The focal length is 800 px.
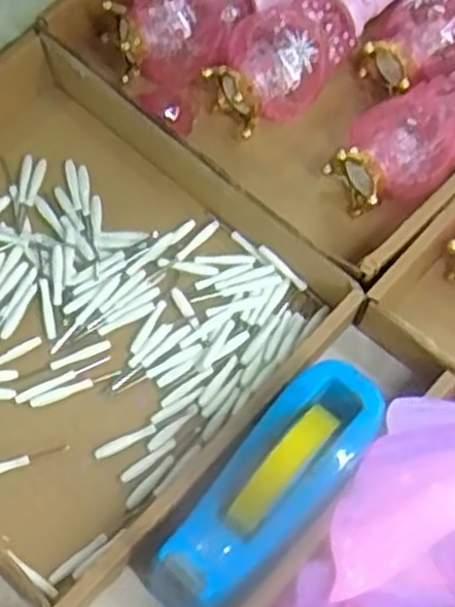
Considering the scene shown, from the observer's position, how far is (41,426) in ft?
2.07

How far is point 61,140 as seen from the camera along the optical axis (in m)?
0.77

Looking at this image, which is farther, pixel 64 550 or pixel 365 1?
pixel 365 1

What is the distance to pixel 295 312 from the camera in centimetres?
68.9

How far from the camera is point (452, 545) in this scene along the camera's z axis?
21.97 inches

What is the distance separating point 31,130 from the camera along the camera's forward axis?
75.8 centimetres

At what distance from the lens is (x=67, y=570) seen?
0.57 meters

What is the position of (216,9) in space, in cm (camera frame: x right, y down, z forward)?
(-1.2, -27.2, 77.1)

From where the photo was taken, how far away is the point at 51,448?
2.045 ft

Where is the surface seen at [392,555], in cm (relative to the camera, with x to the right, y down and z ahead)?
(11.5, 17.6, 55.2)

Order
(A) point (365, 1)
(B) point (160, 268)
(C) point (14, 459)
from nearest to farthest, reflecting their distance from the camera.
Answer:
(C) point (14, 459), (B) point (160, 268), (A) point (365, 1)

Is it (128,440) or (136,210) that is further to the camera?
(136,210)

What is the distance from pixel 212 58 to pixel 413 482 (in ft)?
1.41

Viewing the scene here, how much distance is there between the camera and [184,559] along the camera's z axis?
0.50 metres

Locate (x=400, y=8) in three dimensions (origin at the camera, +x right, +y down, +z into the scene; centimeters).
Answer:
(15.9, -27.1, 78.0)

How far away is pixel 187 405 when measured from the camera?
64.5cm

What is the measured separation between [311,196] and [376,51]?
5.81 inches

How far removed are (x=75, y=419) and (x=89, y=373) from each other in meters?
0.04

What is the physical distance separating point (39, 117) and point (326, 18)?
0.922ft

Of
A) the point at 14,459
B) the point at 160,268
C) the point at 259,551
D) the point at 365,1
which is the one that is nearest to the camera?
the point at 259,551

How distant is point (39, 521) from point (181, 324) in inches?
7.90

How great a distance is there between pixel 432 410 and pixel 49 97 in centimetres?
46.0

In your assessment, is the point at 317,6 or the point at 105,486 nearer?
the point at 105,486
